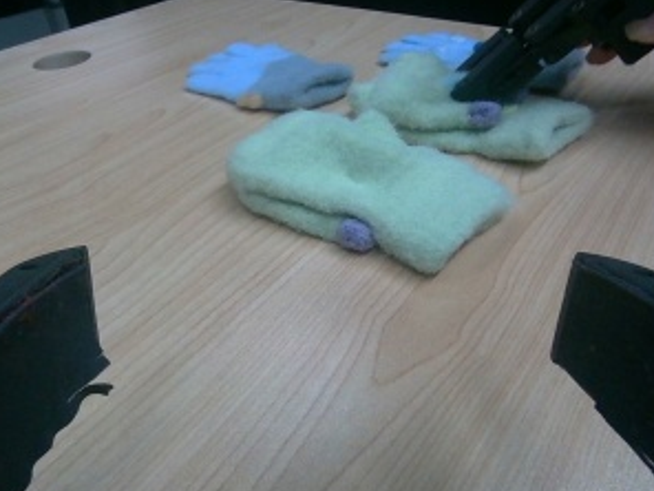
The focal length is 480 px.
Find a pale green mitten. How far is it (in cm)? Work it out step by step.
Pixel: (328, 173)
Edges: (248, 139), (487, 225)
Size in the image = √((487 - 248)² + (225 - 139)²) = 254 px
Real size ≈ 11.0 cm
Distance = focal length × real size / size in the image = 480 × 11.0 / 254 = 20.8 cm
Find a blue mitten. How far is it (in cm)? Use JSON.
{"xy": [261, 78], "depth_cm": 31.8}
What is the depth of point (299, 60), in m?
0.333
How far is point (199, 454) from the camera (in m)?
0.134
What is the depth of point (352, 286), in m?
0.183
